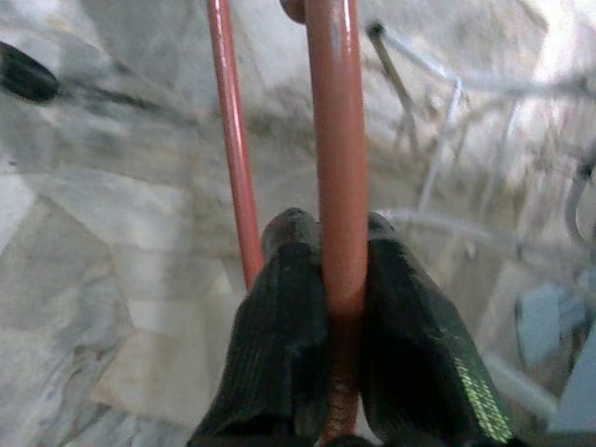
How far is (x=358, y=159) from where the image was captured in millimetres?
66

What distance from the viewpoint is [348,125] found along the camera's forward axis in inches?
2.57

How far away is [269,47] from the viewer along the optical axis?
800 mm

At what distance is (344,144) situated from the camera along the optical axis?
0.065m

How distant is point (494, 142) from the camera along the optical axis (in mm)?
1113

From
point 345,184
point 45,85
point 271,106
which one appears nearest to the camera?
point 345,184

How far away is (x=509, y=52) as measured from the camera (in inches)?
40.85

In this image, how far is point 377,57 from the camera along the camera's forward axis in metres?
0.898

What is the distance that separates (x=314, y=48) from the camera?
2.54 inches

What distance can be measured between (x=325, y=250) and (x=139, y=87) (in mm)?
772

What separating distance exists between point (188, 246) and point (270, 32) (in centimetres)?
49.5

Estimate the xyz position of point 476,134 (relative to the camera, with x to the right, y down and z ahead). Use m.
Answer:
(0.513, -0.242, 1.078)

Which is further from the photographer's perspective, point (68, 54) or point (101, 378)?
point (101, 378)

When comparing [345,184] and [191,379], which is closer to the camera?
[345,184]

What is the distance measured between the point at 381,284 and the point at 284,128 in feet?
2.716

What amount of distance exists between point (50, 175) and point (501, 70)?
1130 millimetres

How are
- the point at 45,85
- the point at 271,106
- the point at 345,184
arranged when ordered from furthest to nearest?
the point at 271,106
the point at 45,85
the point at 345,184

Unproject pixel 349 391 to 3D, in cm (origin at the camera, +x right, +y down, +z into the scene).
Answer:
(1.0, 3.1, 6.8)

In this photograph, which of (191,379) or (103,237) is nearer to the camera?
(103,237)

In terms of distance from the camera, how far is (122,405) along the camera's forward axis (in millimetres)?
912

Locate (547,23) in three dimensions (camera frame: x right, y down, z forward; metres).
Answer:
(0.702, -0.548, 1.058)

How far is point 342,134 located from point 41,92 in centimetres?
77.7

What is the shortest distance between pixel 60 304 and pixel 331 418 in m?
0.892
